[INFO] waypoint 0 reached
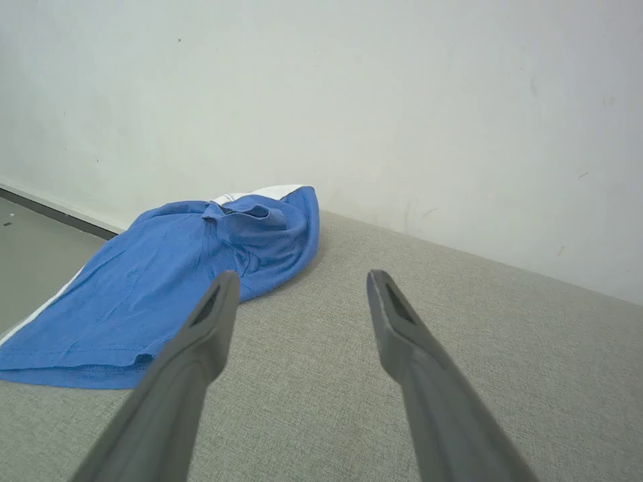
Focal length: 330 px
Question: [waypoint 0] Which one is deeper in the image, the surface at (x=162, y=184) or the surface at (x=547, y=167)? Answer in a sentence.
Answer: It's the surface at (x=162, y=184).

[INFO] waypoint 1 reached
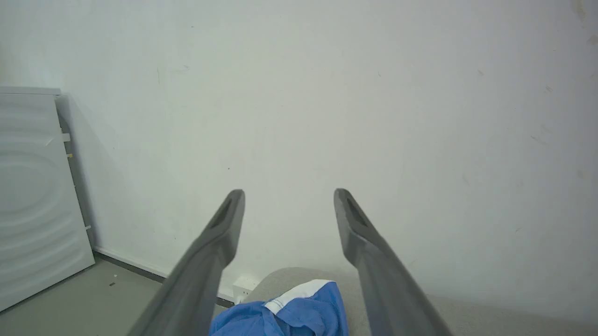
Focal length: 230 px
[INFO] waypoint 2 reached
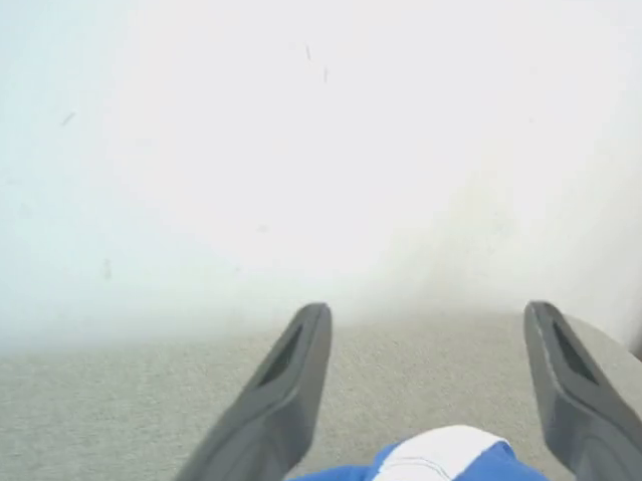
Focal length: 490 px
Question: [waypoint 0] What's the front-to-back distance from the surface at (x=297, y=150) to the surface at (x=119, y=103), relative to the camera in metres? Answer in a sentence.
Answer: It's 0.118 m deeper.

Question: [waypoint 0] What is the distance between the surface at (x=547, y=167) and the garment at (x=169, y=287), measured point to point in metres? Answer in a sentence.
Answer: They're about 0.564 m apart.

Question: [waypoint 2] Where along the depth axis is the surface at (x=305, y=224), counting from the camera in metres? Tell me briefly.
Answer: 0.507 m from the camera.

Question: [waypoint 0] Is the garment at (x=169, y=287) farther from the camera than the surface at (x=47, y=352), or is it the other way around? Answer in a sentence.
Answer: The garment at (x=169, y=287) is further.

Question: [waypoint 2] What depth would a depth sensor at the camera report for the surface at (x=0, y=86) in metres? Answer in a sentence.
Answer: I'd say 0.370 m.

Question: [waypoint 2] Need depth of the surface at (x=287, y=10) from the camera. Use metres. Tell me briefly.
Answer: Maybe 0.393 m.

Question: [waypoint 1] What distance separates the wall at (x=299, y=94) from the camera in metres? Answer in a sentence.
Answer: I'd say 0.595 m.

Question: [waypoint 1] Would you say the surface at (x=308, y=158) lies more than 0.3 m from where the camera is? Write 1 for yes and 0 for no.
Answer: 1

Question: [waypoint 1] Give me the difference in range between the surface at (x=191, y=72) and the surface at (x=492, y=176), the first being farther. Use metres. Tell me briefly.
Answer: Around 0.255 m deeper.

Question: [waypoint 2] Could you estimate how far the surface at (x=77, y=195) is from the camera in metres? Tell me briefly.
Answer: Somewhere near 0.424 m.

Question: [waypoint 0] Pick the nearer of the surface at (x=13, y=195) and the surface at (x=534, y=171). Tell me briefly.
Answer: the surface at (x=534, y=171)

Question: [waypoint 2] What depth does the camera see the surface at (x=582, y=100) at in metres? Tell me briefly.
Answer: 0.540 m or so.

